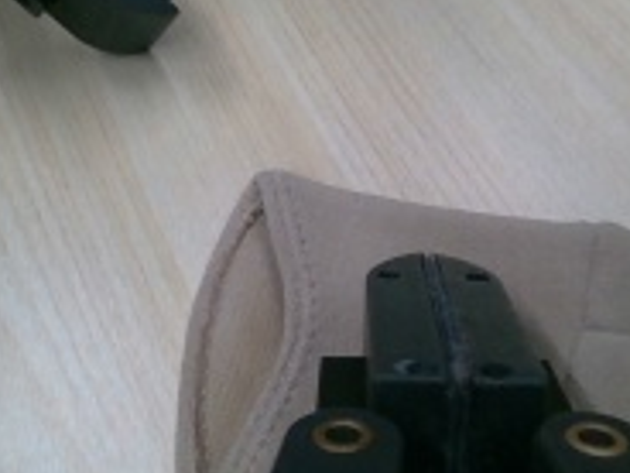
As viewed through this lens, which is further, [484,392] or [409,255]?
[409,255]

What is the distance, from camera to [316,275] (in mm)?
105

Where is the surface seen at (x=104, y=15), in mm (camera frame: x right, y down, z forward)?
(-38, -40, 138)

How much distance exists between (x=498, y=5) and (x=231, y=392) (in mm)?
97

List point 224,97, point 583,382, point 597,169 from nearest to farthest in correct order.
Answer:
point 583,382 < point 597,169 < point 224,97

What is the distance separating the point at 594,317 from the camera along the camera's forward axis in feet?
0.312

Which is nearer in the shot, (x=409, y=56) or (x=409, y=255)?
(x=409, y=255)

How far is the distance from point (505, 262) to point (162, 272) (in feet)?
0.200

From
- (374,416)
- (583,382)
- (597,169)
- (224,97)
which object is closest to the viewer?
(374,416)

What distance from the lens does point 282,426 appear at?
9.2 cm

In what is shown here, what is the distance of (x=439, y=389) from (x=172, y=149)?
0.088 meters

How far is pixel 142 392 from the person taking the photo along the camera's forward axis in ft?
0.401

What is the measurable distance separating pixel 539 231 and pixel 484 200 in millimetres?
19

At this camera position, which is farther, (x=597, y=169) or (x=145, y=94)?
(x=145, y=94)

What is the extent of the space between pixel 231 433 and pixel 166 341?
1.38 inches

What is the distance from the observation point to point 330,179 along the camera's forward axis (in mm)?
135

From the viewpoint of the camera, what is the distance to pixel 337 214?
0.371 ft

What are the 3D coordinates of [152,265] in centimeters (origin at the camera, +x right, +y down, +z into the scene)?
(-2.9, 0.5, 13.3)

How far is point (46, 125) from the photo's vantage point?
6.05 inches

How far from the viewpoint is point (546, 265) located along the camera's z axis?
10.0cm

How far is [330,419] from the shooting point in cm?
7.1

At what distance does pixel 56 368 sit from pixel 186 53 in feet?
0.228

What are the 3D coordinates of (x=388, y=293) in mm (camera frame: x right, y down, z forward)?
(9, 7, 91)
